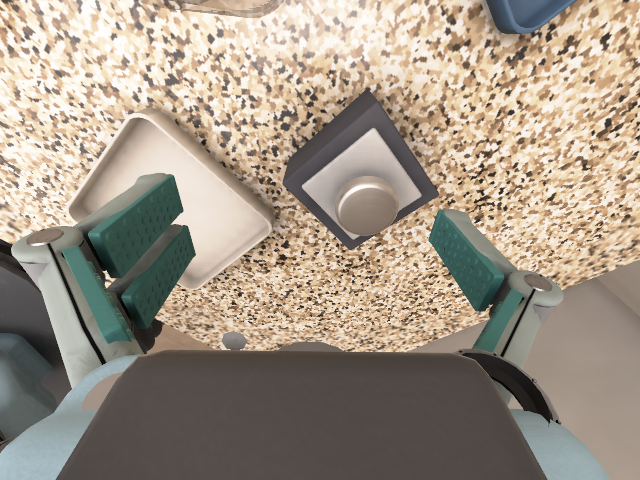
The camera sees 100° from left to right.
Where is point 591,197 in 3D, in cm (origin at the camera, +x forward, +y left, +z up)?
(27.6, -27.8, 4.3)

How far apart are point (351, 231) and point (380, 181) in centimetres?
4.1

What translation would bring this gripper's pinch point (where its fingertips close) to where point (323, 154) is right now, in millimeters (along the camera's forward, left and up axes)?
(64, -7, 53)

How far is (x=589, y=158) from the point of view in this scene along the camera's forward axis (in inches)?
9.90

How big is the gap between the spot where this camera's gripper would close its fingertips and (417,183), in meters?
0.116

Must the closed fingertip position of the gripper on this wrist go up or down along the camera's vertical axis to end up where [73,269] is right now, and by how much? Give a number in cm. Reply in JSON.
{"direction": "down", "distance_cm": 1.6}

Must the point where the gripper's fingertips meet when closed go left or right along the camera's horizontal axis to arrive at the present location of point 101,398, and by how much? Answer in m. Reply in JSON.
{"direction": "left", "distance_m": 0.029}

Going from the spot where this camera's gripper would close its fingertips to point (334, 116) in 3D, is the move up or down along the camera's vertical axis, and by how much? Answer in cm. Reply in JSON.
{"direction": "up", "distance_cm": 9.7}

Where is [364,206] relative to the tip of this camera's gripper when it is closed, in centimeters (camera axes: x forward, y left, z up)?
(5.0, -3.4, 1.3)

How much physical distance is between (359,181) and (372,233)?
0.041 metres

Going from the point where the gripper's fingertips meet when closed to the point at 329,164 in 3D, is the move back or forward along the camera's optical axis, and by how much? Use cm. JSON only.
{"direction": "forward", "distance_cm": 6.5}

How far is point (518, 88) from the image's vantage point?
0.714ft

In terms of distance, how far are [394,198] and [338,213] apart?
1.52 inches

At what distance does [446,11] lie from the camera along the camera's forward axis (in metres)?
0.190

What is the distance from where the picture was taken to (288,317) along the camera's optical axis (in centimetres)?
39.9

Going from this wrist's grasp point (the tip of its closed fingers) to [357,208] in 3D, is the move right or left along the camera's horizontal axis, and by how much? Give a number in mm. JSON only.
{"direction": "right", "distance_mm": 30}

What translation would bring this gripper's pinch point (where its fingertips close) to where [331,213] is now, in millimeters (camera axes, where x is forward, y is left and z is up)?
(89, -14, 13)

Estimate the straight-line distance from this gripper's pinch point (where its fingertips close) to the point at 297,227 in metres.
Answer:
0.171

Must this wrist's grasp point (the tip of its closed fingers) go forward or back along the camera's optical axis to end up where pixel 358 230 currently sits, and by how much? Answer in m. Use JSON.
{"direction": "forward", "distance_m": 0.062}

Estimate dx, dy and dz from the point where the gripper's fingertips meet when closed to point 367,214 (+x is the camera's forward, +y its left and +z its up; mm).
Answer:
(54, -37, 8)
